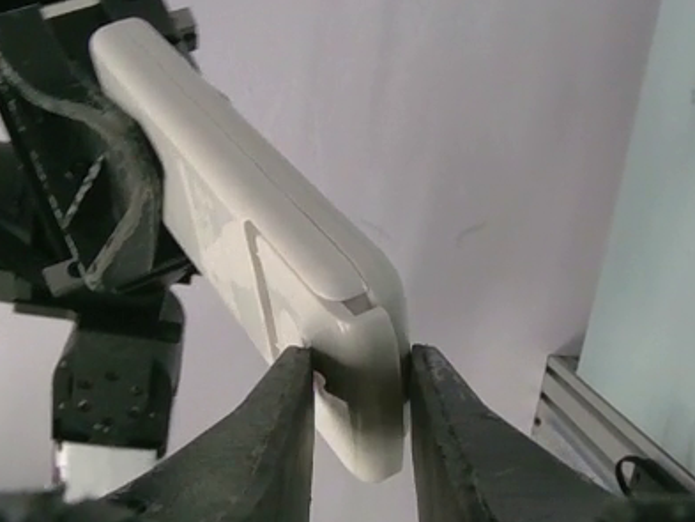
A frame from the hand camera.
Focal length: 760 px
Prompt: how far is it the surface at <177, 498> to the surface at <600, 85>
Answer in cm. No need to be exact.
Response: About 75 cm

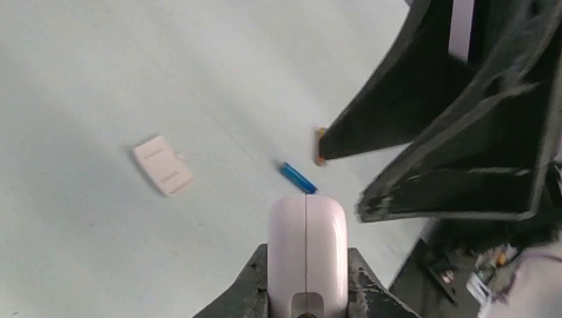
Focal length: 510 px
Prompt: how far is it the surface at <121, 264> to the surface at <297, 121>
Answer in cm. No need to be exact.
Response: About 24 cm

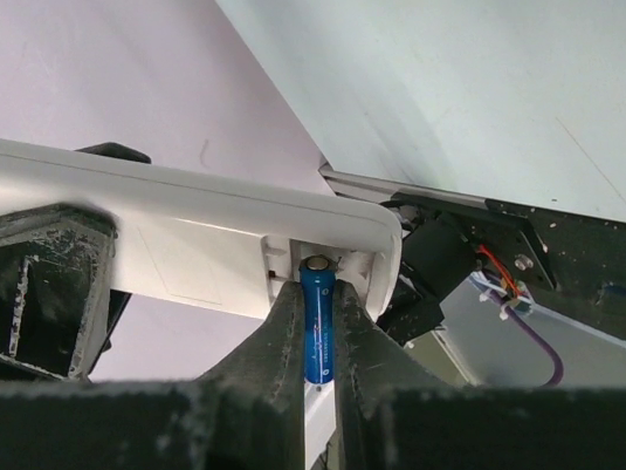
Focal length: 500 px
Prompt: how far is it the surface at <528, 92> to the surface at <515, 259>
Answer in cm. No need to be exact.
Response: About 16 cm

